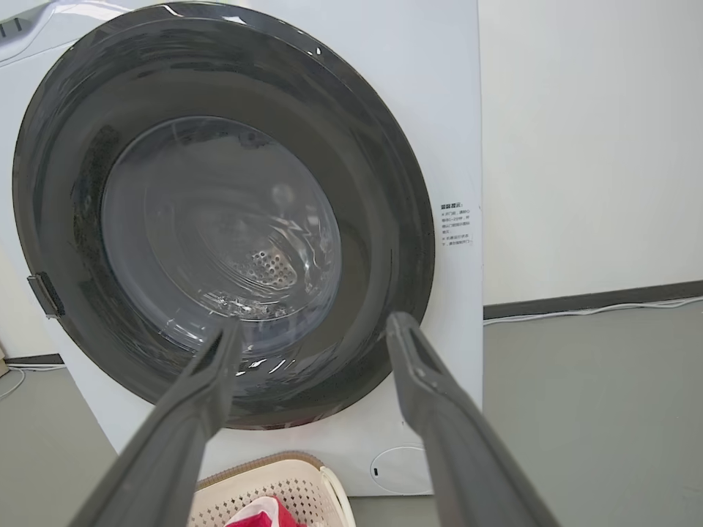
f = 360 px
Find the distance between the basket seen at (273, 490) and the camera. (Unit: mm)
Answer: ~496 mm
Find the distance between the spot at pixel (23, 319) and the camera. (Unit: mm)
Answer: ~1032 mm
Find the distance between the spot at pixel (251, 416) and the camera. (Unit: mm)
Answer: ~453 mm
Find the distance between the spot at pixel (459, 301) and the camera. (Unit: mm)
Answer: ~429 mm
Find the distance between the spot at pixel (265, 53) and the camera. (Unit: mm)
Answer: ~317 mm
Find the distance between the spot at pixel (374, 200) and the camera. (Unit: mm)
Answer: ~362 mm
